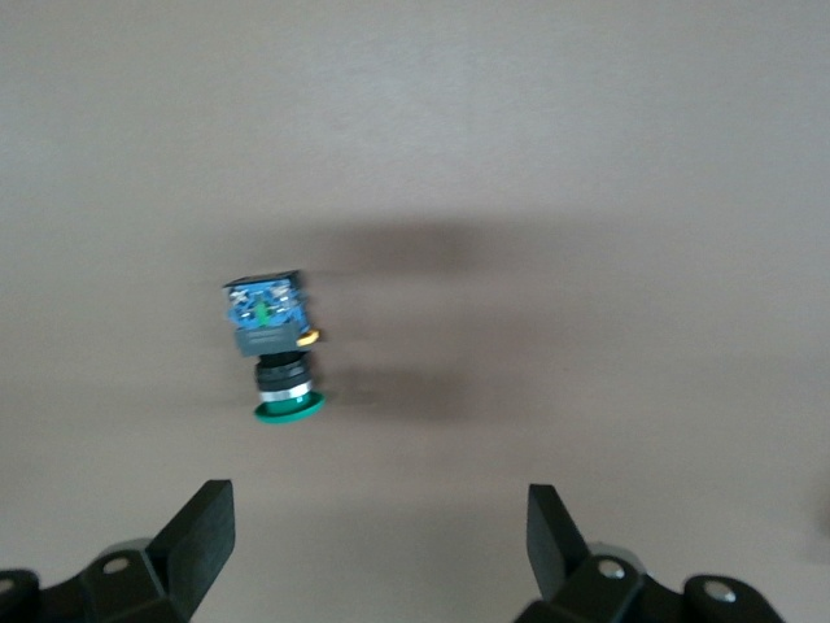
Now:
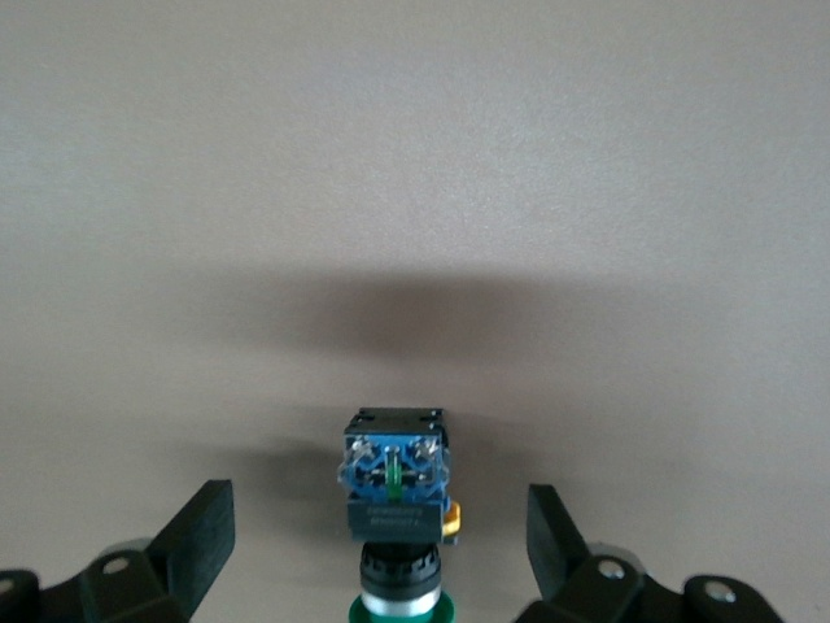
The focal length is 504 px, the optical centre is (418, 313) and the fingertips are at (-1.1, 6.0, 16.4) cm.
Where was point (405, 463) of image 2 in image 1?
[266, 301]
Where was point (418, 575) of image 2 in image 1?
[289, 373]
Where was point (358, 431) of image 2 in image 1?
[232, 284]
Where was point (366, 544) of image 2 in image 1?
[258, 362]
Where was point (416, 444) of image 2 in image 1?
[273, 287]
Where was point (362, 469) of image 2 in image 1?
[240, 309]
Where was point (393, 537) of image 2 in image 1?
[267, 350]
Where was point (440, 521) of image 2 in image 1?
[294, 335]
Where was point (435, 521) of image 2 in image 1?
[291, 335]
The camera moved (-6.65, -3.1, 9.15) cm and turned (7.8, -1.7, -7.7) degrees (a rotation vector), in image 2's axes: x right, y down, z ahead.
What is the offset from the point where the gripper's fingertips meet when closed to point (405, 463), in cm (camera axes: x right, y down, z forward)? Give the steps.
Same point in image 1: (266, 301)
Lens distortion: small
Corrected for the turn = (266, 301) rotated by (-7.8, 1.7, 7.7) degrees = (280, 350)
Shift in x = 280 − 405 = -125 px
Pixels from centre = 280 − 418 = -138 px
Depth = (focal length × move right − pixels from centre × move ahead) / shift = (504 × (-6.65) − (-138) × 9.15) / (-125) = (-3351.6 − (-1262.7)) / (-125) = -2088.9 / (-125) = 16.7 cm
Right of the camera = (x − centre x) × depth / focal length = (405 − 418) × 16.7 / 504 = -0.4 cm
Down from the camera = (y − centre y) × depth / focal length = (463 − 313) × 16.7 / 504 = 5.0 cm
Offset = (right, down, depth) − fingertips = (-0.4, 5.0, 16.7) − (-1.1, 6.0, 16.4) = (0.7, -1.0, 0.3) cm
Between the fingers? yes
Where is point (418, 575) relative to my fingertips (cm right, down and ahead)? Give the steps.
Same point in image 1: (289, 373)
Lens distortion: small
Corrected for the turn = (289, 373) rotated by (-7.8, 1.7, 7.7) degrees = (290, 426)
Shift in y = 426 − 575 = -149 px
Pixels from centre = 426 − 313 = 113 px
Depth = (focal length × move down − pixels from centre × move ahead) / shift = (504 × (-3.1) − 113 × 9.15) / (-149) = (-1562.4 − 1033.95) / (-149) = -2596.35 / (-149) = 17.4 cm
Right of the camera = (x − centre x) × depth / focal length = (418 − 418) × 17.4 / 504 = 0.0 cm
Down from the camera = (y − centre y) × depth / focal length = (575 − 313) × 17.4 / 504 = 9.0 cm
Offset = (right, down, depth) − fingertips = (0.0, 9.0, 17.4) − (-1.1, 6.0, 16.4) = (1.1, 3.0, 1.0) cm
Between the fingers? no
